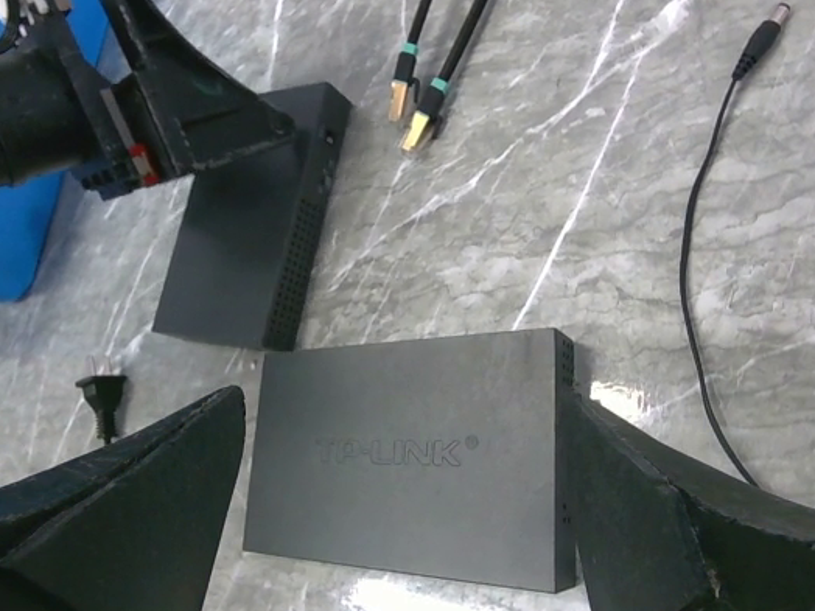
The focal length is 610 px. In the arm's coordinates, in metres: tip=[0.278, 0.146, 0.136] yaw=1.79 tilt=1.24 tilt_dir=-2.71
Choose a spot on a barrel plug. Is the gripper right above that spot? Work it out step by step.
Barrel plug: at (764, 30)
Going straight down, the gripper lands at: (573, 453)
Offset right in the image ≈ 0.096 m
Offset up in the image ≈ 0.164 m
Image right, in the arm's axes = (cos(yaw), sin(yaw)) = (cos(1.79), sin(1.79)) = (-0.217, 0.976)
Image up, in the arm's axes = (-sin(yaw), cos(yaw)) = (-0.976, -0.217)
Move = offset right × image right + offset up × image up = 0.096 × (-0.217, 0.976) + 0.164 × (-0.976, -0.217) = (-0.181, 0.058) m
Goal = tip + move = (0.278, 0.146) + (-0.181, 0.058) = (0.097, 0.204) m
Length of the move = √((-0.181)² + 0.058²) = 0.190 m
Lined up (within 0.02 m)? 0.190 ≥ 0.02, so no
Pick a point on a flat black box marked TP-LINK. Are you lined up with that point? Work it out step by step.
Flat black box marked TP-LINK: at (408, 467)
Going straight down, the gripper lands at: (573, 453)
Offset right in the image ≈ -0.063 m
Offset up in the image ≈ -0.004 m
Image right, in the arm's axes = (cos(yaw), sin(yaw)) = (cos(1.79), sin(1.79)) = (-0.217, 0.976)
Image up, in the arm's axes = (-sin(yaw), cos(yaw)) = (-0.976, -0.217)
Move = offset right × image right + offset up × image up = -0.063 × (-0.217, 0.976) + (-0.004) × (-0.976, -0.217) = (0.018, -0.061) m
Goal = tip + move = (0.278, 0.146) + (0.018, -0.061) = (0.296, 0.085) m
Length of the move = √(0.018² + (-0.061)²) = 0.064 m
Lined up (within 0.02 m)? 0.064 ≥ 0.02, so no
